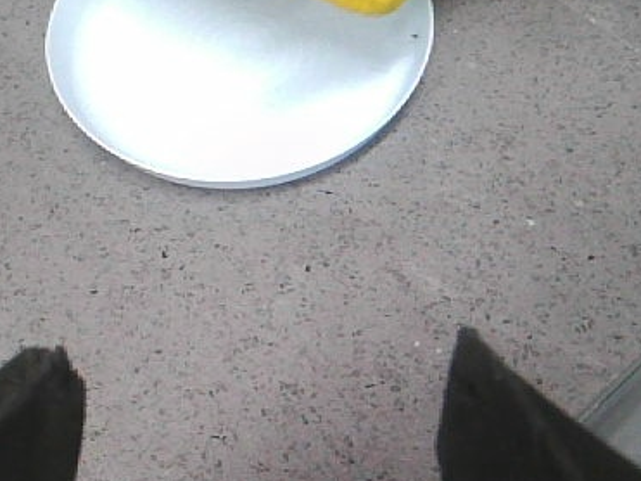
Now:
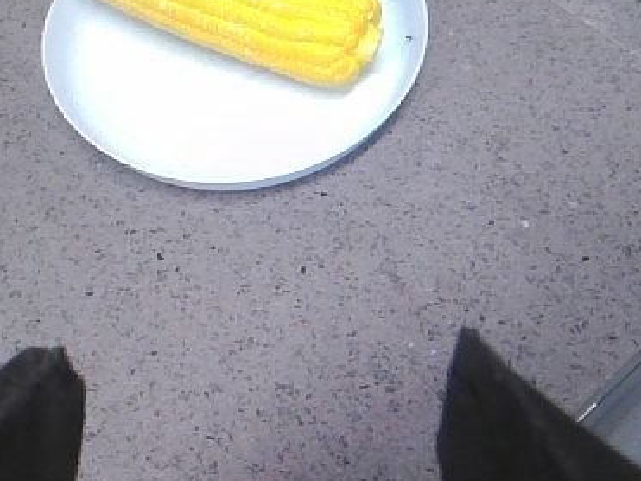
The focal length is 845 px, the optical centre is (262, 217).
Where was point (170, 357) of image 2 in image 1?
[174, 355]
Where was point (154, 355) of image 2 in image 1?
[159, 354]
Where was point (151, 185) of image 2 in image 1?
[155, 184]
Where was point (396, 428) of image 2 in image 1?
[401, 427]
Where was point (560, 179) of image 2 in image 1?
[566, 177]
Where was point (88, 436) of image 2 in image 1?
[93, 435]
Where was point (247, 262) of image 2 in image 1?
[252, 260]
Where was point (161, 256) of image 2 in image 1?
[165, 255]
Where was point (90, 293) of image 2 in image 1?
[95, 291]
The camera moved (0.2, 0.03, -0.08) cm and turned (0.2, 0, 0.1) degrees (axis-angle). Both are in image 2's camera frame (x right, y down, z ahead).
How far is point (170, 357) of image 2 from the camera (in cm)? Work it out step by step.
Match in image 1: (174, 355)
Lens distortion: small
Corrected for the turn = (174, 355) rotated by (-0.2, 0, -0.1) degrees = (174, 358)
Disparity in x = 174 - 170 = 4 px, too small to triangulate
Depth by eye ≈ 33.7 cm
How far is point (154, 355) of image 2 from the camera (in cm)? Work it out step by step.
Match in image 1: (159, 354)
Lens distortion: small
Corrected for the turn = (159, 354) rotated by (-0.2, 0, -0.1) degrees = (159, 357)
Disparity in x = 159 - 154 = 5 px, too small to triangulate
Depth by eye ≈ 33.8 cm
